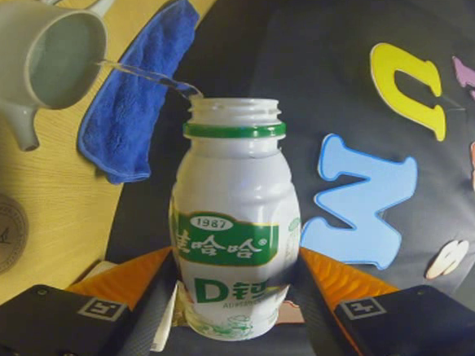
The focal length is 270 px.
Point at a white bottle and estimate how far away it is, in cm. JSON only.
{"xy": [235, 222], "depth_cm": 9.9}
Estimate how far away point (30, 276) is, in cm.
23.9
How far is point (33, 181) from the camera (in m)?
0.23
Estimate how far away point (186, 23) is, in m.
0.42
